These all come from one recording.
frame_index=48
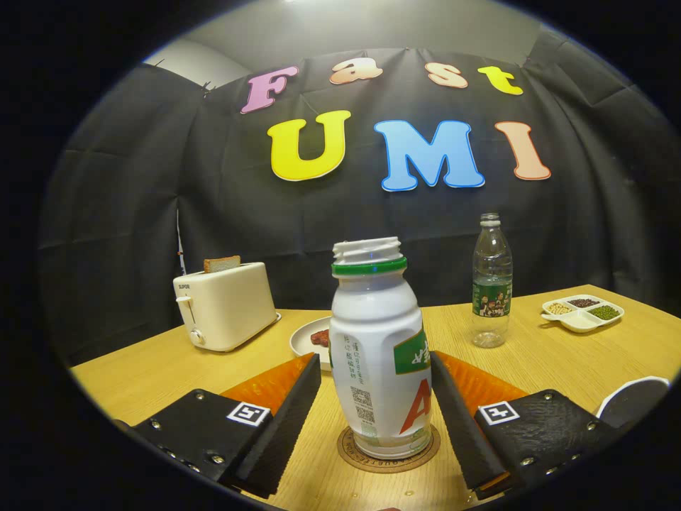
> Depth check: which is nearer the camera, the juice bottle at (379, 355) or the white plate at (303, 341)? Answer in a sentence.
Of the juice bottle at (379, 355) and the white plate at (303, 341), the lower depth value goes to the juice bottle.
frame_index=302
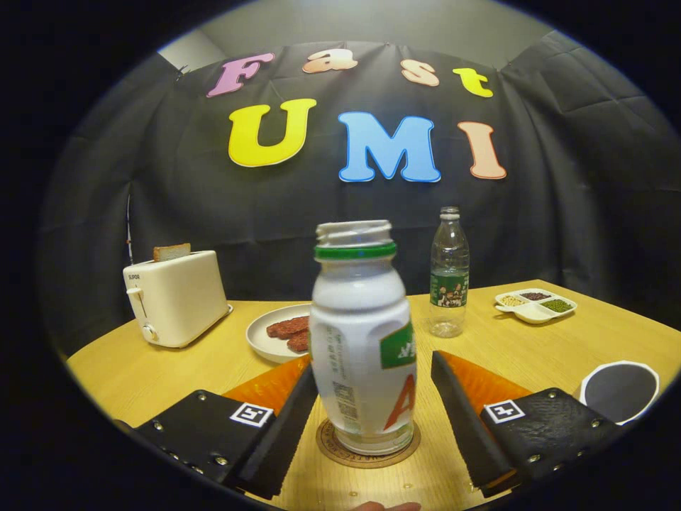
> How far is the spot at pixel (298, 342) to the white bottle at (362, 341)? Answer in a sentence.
The vector from the spot at pixel (298, 342) to the white bottle at (362, 341) has a length of 0.191 meters.
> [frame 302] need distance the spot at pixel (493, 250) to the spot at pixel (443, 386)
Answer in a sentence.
distance from the spot at pixel (493, 250) to the spot at pixel (443, 386) is roughly 0.754 meters
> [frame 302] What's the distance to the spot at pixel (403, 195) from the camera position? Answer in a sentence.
Looking through the camera, the spot at pixel (403, 195) is about 0.648 meters away.
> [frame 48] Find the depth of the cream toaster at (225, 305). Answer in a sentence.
From the lens, the cream toaster at (225, 305) is about 0.303 meters away.
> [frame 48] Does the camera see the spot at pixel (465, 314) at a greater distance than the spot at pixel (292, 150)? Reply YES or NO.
NO.
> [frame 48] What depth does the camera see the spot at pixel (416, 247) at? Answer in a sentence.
As far as I can tell, the spot at pixel (416, 247) is 0.628 meters from the camera.
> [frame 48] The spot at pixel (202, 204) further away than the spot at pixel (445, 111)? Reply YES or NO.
YES.
